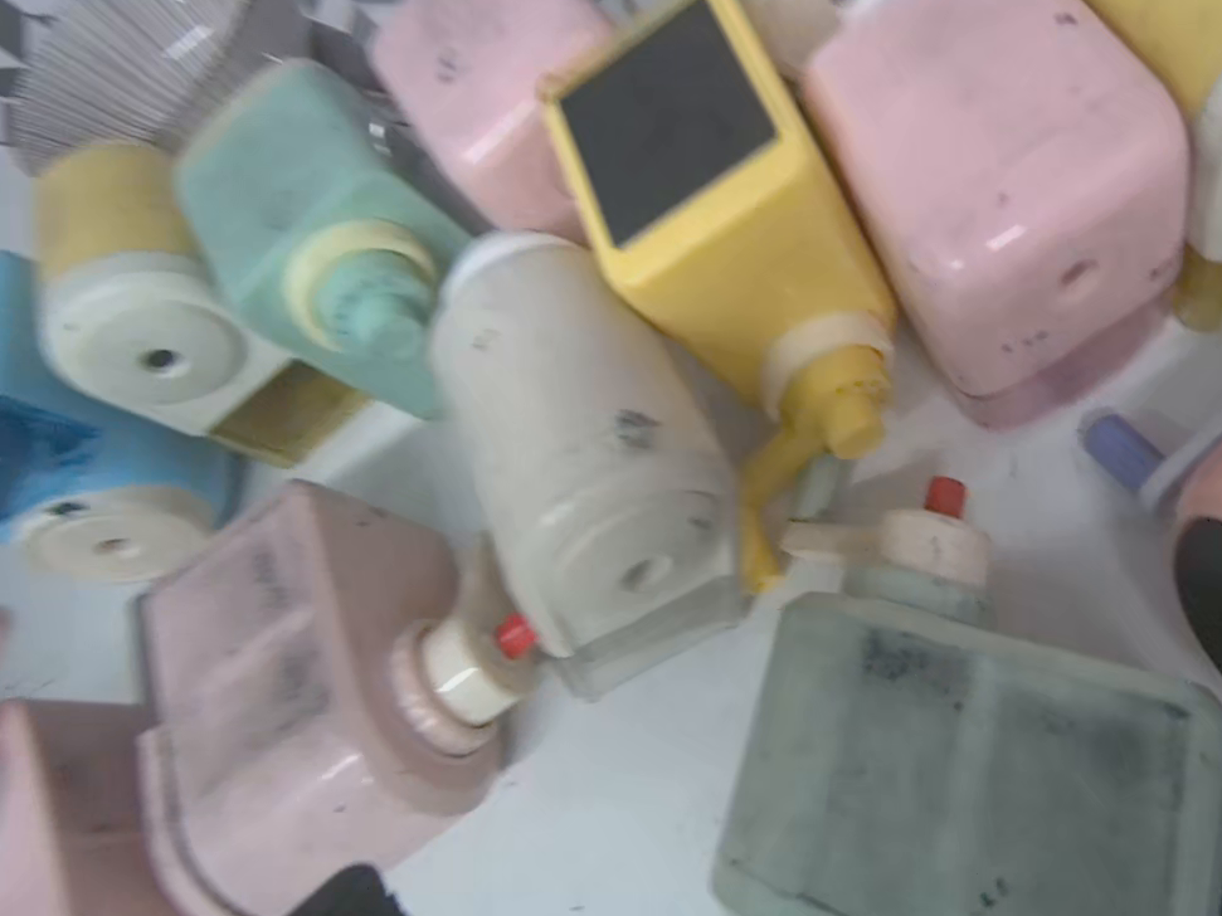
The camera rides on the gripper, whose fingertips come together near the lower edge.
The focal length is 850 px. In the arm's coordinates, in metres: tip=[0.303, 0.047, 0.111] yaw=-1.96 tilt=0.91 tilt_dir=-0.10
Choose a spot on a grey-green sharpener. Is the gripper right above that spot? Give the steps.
Grey-green sharpener: pixel (970, 822)
Spot straight below the gripper: (873, 863)
Error right in the image ≈ 0.017 m
Error up in the image ≈ 0.007 m
Image right, in the arm's axes = (cos(yaw), sin(yaw)) = (cos(-1.96), sin(-1.96)) = (-0.379, -0.925)
Image up, in the arm's axes = (-sin(yaw), cos(yaw)) = (0.925, -0.379)
Move = error right × image right + error up × image up = 0.017 × (-0.379, -0.925) + 0.007 × (0.925, -0.379) = (0.000, -0.018) m
Target = tip + move = (0.303, 0.047) + (0.000, -0.018) = (0.303, 0.029) m
Length of the move = √(0.000² + (-0.018)²) = 0.018 m
Lined up (within 0.02 m)? 0.018 < 0.02, so yes
